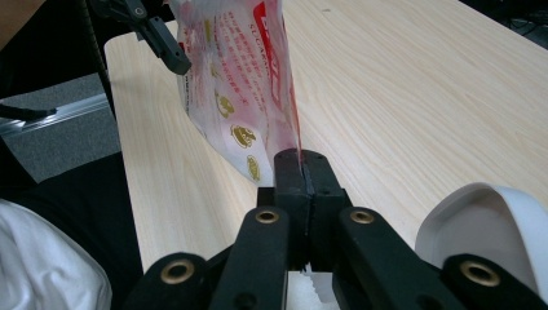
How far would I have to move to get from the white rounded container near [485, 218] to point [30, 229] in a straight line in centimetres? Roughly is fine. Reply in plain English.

Close to 42 centimeters.

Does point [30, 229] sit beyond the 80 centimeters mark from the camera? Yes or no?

No.

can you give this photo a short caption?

robot gripper holding a printed plastic bag

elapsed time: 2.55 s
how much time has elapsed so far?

2.55 s have elapsed so far.

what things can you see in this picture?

there's a plastic bag with red print, a white rounded container, black gripper parts and a wooden table.

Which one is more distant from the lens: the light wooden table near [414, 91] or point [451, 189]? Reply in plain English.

The light wooden table near [414, 91] is more distant.

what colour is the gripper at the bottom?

black with brassy fittings

